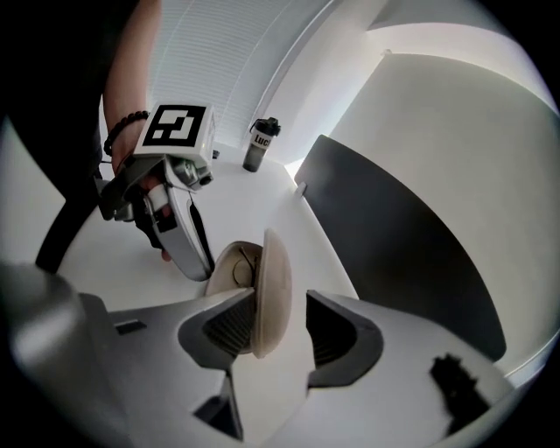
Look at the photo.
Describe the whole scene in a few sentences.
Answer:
A gripper's two dark, ridged jaws are on either side of the raised lid of a small beige case on a white table. A person wearing a dark beaded bracelet holds a second gripper, with a black-and-white square marker on it, beside the case. A shaker-style bottle with a dark lid stands further back, near a dark grey panel and a pale wall.
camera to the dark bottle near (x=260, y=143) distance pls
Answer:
Close to 0.429 m.
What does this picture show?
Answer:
It shows two grippers, one of them held by a person's hand, at an open beige case on a white table.
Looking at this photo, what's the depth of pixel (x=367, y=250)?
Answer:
Estimated at 0.269 m.
